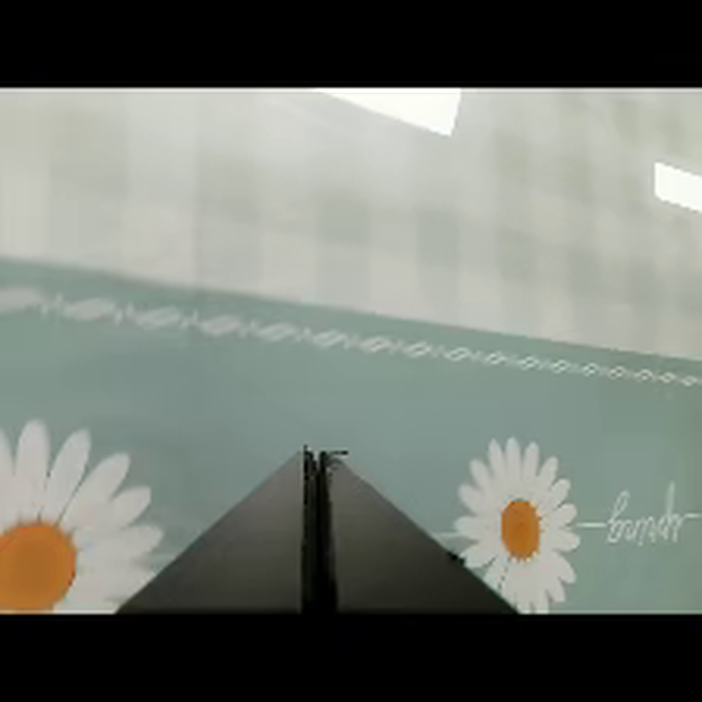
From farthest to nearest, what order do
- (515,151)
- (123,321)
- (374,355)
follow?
(515,151)
(374,355)
(123,321)

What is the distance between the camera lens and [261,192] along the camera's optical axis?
0.425 meters

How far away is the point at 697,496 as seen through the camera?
24.66 inches

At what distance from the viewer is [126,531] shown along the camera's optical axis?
0.352 m

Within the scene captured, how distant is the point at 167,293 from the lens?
38.2cm

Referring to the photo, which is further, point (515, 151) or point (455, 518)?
point (515, 151)

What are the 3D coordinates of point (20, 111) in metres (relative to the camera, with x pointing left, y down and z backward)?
(0.144, -0.118, -0.352)

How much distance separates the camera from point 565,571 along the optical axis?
0.520 m

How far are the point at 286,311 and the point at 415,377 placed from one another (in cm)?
9.8

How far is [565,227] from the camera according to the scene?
0.584 metres

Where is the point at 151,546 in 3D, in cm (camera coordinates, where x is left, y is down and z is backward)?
(8.3, 8.7, -35.7)

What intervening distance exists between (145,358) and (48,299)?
0.053 meters

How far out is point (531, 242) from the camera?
558 millimetres

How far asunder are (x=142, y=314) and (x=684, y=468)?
0.474m

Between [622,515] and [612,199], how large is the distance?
260 millimetres

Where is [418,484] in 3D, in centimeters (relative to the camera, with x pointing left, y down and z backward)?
(-5.5, 7.3, -45.7)

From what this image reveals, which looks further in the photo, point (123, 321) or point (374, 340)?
point (374, 340)

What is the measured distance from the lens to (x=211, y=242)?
40.1cm

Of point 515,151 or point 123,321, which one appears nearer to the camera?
point 123,321

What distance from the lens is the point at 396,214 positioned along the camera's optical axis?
48.3 centimetres

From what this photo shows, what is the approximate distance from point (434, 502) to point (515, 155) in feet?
0.895

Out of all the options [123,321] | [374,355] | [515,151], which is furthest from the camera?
[515,151]

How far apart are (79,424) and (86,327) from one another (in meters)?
0.046
